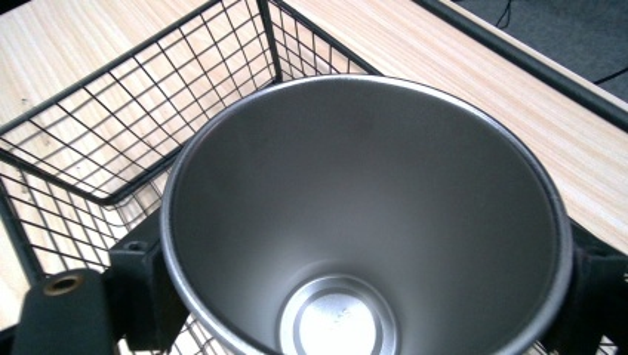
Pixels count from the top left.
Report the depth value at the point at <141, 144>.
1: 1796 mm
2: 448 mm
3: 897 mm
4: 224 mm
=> 4
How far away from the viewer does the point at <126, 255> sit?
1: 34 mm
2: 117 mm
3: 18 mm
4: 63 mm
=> 4
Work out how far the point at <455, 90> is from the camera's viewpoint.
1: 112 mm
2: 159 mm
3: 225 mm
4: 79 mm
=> 3
